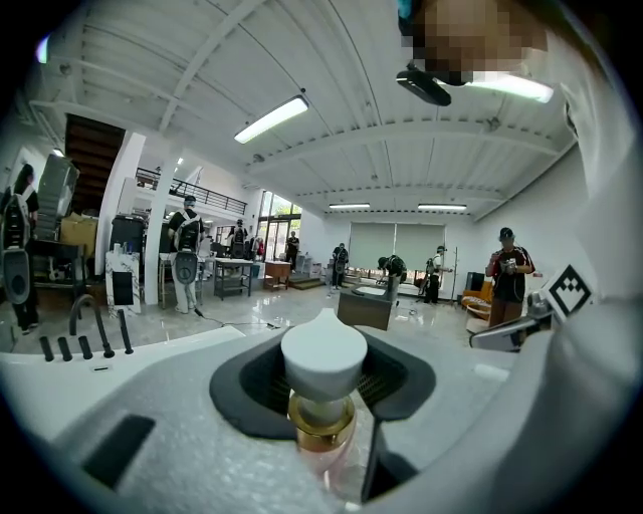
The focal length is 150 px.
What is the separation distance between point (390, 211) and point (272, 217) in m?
4.109

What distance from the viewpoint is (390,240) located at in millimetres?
4771

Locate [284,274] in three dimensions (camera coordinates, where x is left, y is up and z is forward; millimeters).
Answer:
(1027, -587, 4081)

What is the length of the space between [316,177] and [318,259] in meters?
3.124

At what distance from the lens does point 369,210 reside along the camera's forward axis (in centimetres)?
500.2

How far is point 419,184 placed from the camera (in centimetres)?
295.9

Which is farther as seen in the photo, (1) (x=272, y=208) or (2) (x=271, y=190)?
(1) (x=272, y=208)

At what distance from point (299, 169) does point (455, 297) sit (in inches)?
229.99

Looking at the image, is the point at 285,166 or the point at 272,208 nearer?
the point at 285,166

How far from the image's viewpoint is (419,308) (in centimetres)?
336.7

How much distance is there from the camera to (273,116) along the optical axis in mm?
1349

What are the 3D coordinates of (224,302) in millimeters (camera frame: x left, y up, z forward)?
(1856, -943, 2523)

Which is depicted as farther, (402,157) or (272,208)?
(272,208)

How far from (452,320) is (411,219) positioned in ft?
10.781

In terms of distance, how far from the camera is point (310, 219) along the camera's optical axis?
19.171 feet

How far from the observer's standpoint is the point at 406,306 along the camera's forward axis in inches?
139.58

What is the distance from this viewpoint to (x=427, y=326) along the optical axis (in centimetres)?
227.6
